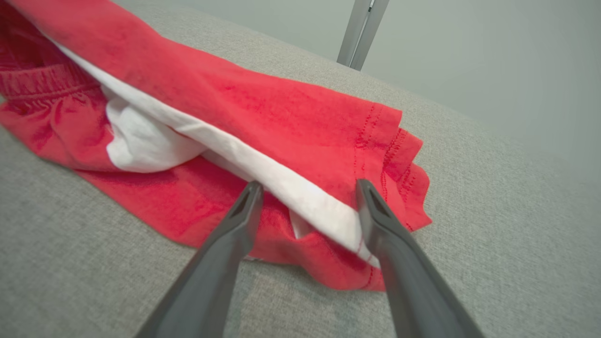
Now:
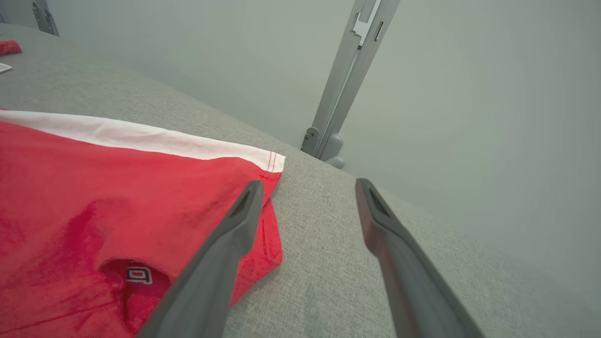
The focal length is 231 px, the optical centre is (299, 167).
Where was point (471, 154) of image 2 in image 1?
[487, 74]
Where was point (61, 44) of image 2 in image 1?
out of view
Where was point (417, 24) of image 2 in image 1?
out of view
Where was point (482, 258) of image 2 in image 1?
[498, 129]
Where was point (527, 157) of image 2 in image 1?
[540, 72]
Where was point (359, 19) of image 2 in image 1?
out of view
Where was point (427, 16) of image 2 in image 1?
out of view
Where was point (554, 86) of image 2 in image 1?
out of view
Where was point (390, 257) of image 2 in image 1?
on the gripper
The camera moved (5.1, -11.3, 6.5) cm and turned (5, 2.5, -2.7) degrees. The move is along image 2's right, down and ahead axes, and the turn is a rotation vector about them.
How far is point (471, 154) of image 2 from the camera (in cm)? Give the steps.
In image 1: (487, 74)
Lens distortion: too large to triangulate
Depth ≈ 46.1 cm
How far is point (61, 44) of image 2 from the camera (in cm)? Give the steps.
In image 1: out of view, so can't triangulate
Depth ≈ 33.1 cm
